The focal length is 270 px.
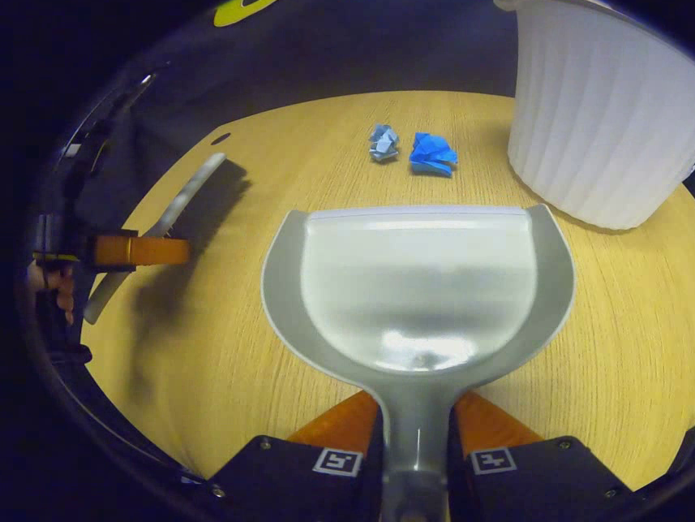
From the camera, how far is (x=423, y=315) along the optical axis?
15.6cm

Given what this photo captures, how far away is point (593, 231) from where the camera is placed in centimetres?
15.7

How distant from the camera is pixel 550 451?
0.042 metres

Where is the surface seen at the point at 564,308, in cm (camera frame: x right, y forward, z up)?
(11.3, 10.0, -2.8)

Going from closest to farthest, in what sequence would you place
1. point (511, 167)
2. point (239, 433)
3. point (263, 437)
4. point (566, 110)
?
point (263, 437) → point (566, 110) → point (239, 433) → point (511, 167)

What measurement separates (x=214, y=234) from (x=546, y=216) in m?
0.329

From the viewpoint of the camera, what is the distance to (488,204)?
0.673 feet

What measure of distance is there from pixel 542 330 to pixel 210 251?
31.1 cm

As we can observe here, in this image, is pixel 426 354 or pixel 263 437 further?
pixel 426 354

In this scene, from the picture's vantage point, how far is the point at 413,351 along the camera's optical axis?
14.6 cm

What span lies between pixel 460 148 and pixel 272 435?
0.371 metres

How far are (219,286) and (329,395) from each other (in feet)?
0.512

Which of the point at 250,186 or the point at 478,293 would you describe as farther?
the point at 250,186

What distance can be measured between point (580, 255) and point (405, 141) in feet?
0.822

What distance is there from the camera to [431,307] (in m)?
0.157

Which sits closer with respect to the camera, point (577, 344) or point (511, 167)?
point (577, 344)

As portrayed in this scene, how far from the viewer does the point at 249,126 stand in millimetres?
496

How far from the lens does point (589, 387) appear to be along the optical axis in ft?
0.309

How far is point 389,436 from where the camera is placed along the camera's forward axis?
9.0 centimetres

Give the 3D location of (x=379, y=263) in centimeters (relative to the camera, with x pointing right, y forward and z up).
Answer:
(2.3, 18.3, -0.2)

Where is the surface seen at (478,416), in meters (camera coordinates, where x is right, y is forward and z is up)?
(0.054, 0.086, -0.080)

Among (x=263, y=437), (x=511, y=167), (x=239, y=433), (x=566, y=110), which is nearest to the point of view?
(x=263, y=437)

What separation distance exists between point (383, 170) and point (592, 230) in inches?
8.94
